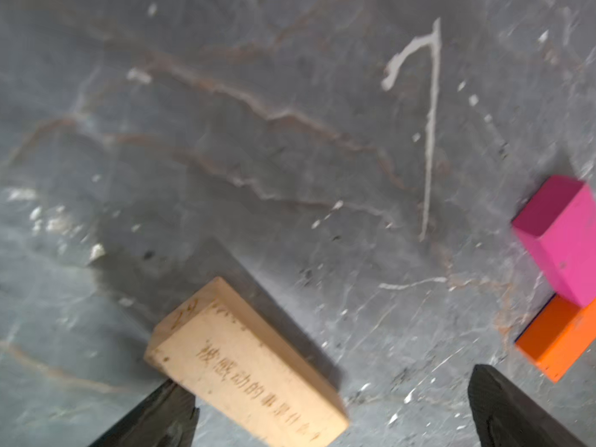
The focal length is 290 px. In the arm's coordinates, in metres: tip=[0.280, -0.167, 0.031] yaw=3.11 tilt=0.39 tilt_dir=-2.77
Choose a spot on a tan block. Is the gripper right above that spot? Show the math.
Tan block: pixel (245, 367)
Spot straight below the gripper: (316, 347)
Error right in the image ≈ -0.027 m
Error up in the image ≈ 0.010 m, after correcting for the viewing angle (in raw pixels, the point is below the landing spot)
Image right, in the arm's axes = (cos(yaw), sin(yaw)) = (cos(3.11), sin(3.11)) = (-1.000, 0.032)
Image up, in the arm's axes = (-sin(yaw), cos(yaw)) = (-0.032, -1.000)
Move = error right * image right + error up * image up = -0.027 * (-1.000, 0.032) + 0.010 * (-0.032, -1.000) = (0.027, -0.011) m
Target = tip + move = (0.280, -0.167) + (0.027, -0.011) = (0.307, -0.178) m
Distance to move = sqrt(0.027^2 + (-0.011)^2) = 0.029 m
Lined up (within 0.02 m)? 0.029 >= 0.02, so no
